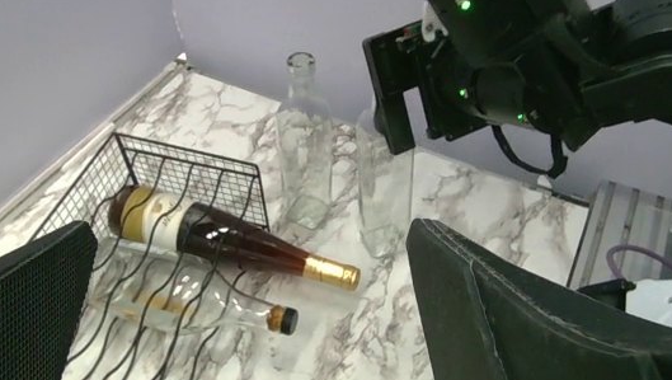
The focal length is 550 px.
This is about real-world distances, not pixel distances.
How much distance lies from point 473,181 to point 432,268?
2.301 feet

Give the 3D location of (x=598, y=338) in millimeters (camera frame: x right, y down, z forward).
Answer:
(33, 19, 75)

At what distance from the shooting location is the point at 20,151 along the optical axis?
77.2 centimetres

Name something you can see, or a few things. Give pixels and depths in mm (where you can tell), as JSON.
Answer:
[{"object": "bottle", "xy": [222, 242], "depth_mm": 655}, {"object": "rack", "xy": [178, 168]}]

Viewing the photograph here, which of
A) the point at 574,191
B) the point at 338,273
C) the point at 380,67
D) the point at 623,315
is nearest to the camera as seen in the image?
the point at 623,315

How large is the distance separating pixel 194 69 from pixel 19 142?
367 millimetres

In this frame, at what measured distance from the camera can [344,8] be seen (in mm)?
798

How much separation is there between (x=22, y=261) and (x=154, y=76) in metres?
0.95

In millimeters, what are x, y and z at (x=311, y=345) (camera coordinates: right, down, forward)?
(-29, 178, 642)

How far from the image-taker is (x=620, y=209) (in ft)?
2.56

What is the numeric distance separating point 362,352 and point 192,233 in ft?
0.79

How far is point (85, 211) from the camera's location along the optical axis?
2.503 feet

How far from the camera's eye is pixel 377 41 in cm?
42.5

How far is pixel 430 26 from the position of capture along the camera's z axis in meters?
0.42

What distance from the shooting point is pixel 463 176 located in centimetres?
81.8

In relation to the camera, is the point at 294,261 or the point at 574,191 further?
the point at 574,191

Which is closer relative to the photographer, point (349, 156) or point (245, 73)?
point (349, 156)

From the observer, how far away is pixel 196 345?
63.7cm
